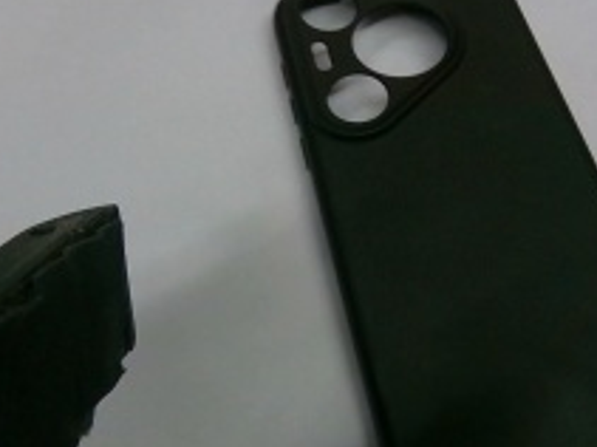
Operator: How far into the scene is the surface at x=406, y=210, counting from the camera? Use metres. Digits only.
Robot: 0.161
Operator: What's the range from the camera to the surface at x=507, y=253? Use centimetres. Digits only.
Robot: 15.3
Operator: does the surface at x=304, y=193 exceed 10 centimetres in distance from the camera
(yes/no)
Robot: yes
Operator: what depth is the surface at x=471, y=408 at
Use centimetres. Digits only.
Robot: 13.8
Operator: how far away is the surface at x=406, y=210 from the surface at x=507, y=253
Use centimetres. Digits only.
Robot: 2.9
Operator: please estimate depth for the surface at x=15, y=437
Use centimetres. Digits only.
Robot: 6.9
